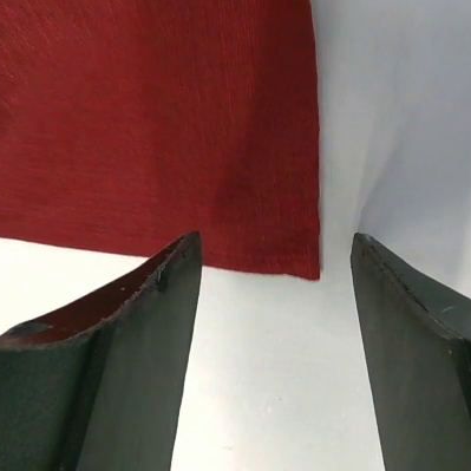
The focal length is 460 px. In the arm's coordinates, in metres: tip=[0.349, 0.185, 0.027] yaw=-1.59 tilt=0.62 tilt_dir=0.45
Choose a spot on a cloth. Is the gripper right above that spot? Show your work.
Cloth: pixel (106, 60)
Going straight down, the gripper lands at: (282, 233)
Offset right in the picture ≈ -0.059 m
Offset up in the picture ≈ 0.057 m
Picture right, in the arm's axes = (cos(yaw), sin(yaw)) = (cos(-1.59), sin(-1.59)) = (-0.019, -1.000)
Picture up, in the arm's axes = (-sin(yaw), cos(yaw)) = (1.000, -0.019)
Move = offset right × picture right + offset up × picture up = -0.059 × (-0.019, -1.000) + 0.057 × (1.000, -0.019) = (0.058, 0.058) m
Goal = tip + move = (0.349, 0.185) + (0.058, 0.058) = (0.407, 0.243) m
Distance to move = √(0.058² + 0.058²) = 0.082 m
Lined up (within 0.02 m)? 0.082 ≥ 0.02, so no
